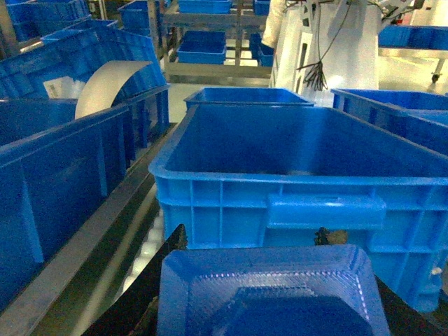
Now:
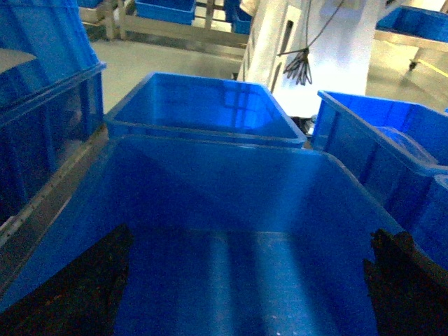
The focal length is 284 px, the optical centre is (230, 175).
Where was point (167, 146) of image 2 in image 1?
[226, 109]
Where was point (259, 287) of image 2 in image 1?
hidden
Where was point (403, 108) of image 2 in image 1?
[406, 96]
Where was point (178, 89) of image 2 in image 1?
[222, 97]
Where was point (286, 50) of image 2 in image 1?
[304, 65]
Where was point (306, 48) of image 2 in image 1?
[319, 61]
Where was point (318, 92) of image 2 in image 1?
[331, 90]
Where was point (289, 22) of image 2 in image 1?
[304, 44]
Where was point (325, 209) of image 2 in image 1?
[333, 141]
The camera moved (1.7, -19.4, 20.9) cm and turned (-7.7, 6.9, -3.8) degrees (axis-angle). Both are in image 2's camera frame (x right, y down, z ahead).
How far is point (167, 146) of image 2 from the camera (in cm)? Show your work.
In image 1: (226, 109)
Lens distortion: small
Corrected for the turn = (226, 109) rotated by (7.7, -6.9, 3.8) degrees = (197, 65)
Shift in y = 65 - 146 = -81 px
Pixels from centre = 65 - 175 = -110 px
Depth = (focal length * move down - pixels from centre * move ahead) / shift = (284 * (-19.4) - (-110) * 20.9) / (-81) = (-5509.6 - (-2299)) / (-81) = -3210.6 / (-81) = 39.6 cm
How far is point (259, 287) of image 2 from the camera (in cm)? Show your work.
In image 1: hidden, so can't triangulate
Depth ~ 39.3 cm
